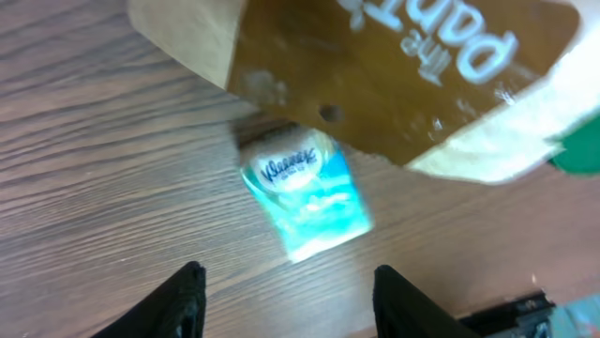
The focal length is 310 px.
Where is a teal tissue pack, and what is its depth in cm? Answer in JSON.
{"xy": [296, 176], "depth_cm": 15.2}
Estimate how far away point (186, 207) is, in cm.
19.1
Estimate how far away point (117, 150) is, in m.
0.16
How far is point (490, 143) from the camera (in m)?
0.10
